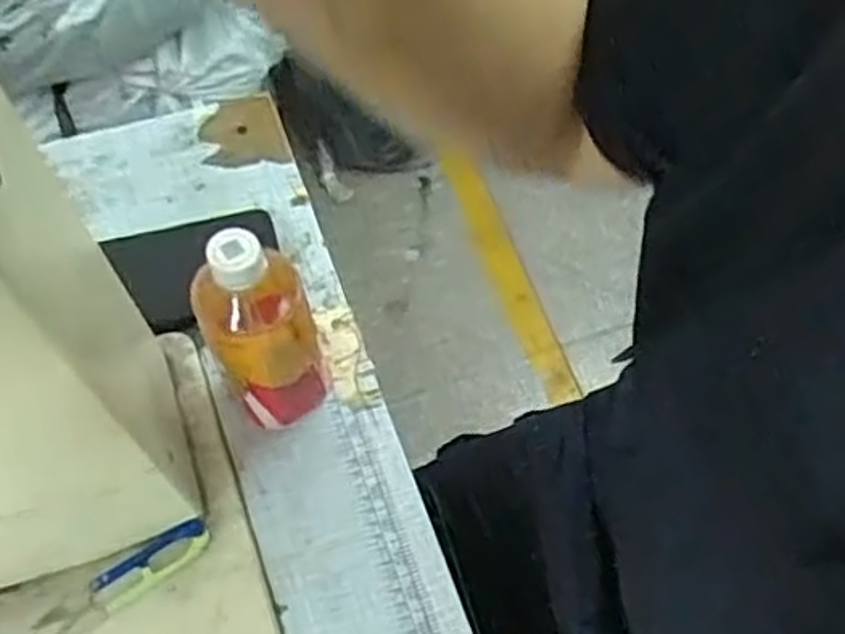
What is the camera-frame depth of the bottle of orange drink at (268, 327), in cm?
59.0
